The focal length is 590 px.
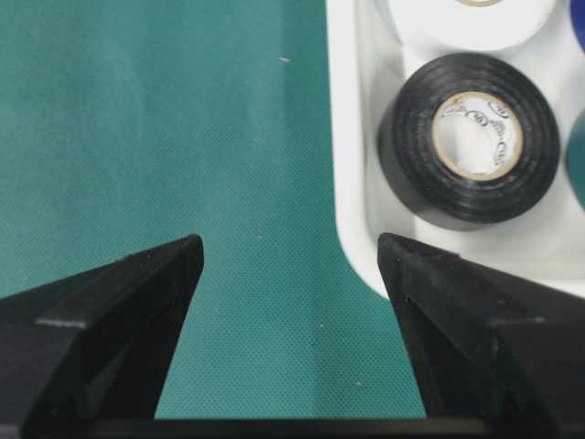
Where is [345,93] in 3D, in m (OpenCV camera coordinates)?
(0.020, -0.047, 0.209)

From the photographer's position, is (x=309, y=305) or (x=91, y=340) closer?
(x=91, y=340)

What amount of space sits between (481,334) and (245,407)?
0.495 ft

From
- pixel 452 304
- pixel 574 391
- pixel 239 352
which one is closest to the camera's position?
pixel 574 391

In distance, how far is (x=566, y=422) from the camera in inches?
3.02

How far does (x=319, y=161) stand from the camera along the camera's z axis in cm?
24.7

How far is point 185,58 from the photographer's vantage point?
0.249 m

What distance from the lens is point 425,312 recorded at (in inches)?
4.66

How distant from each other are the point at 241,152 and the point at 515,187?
10.9cm

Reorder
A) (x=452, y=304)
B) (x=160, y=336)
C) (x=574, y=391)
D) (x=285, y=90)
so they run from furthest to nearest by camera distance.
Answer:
(x=285, y=90) → (x=160, y=336) → (x=452, y=304) → (x=574, y=391)

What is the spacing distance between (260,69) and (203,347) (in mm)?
118

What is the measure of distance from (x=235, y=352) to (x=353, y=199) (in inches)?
3.01

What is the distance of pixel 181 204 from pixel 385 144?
0.280 feet

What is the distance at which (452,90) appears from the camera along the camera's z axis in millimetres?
237

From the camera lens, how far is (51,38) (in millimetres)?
244

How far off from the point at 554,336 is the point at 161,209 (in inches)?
6.99

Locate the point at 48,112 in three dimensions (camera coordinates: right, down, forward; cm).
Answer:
(-9.6, -4.6, 23.8)

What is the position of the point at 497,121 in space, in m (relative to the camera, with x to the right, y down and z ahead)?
(0.087, -0.044, 0.245)

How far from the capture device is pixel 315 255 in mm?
239

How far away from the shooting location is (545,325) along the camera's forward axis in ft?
0.282

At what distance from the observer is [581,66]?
268 millimetres

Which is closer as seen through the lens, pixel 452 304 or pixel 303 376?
pixel 452 304

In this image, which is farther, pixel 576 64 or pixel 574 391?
pixel 576 64
